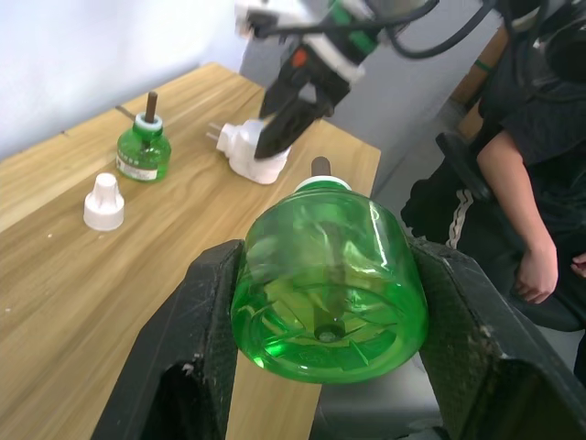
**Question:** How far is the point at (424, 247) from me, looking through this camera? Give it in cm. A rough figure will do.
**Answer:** 8 centimetres

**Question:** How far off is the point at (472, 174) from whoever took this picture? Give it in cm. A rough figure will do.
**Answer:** 79 centimetres

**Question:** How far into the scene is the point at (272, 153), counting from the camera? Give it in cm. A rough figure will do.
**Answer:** 32 centimetres

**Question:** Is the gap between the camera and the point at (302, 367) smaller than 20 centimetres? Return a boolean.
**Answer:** true

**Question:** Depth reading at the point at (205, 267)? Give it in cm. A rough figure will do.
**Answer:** 8 centimetres

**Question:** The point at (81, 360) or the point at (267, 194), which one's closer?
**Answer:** the point at (81, 360)

